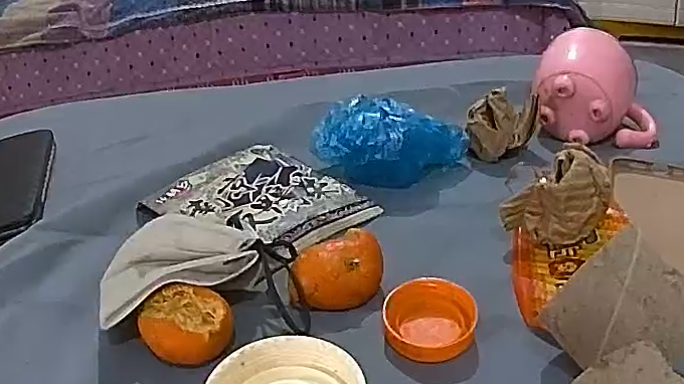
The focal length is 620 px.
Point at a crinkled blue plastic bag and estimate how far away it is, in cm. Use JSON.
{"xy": [386, 139], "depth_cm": 36.8}
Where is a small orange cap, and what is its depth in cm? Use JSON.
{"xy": [429, 320], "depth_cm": 27.1}
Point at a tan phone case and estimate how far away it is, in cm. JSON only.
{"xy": [673, 224], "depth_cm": 32.6}
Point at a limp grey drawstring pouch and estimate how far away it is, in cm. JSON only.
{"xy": [185, 264], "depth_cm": 28.0}
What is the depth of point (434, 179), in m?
0.392
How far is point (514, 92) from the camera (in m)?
0.482
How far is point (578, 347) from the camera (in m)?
0.227
